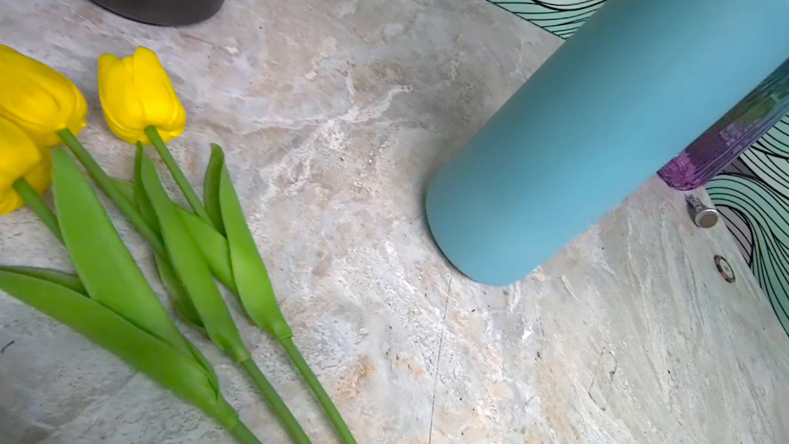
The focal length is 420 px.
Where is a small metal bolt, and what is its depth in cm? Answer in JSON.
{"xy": [705, 215], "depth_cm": 60.7}
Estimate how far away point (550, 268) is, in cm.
37.9
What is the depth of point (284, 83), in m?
0.304
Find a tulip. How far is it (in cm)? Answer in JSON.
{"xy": [19, 88], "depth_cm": 17.9}
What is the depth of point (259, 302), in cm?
21.2
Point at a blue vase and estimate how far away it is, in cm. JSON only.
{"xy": [705, 22], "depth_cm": 17.8}
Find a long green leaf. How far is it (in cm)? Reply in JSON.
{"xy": [106, 267], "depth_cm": 17.3}
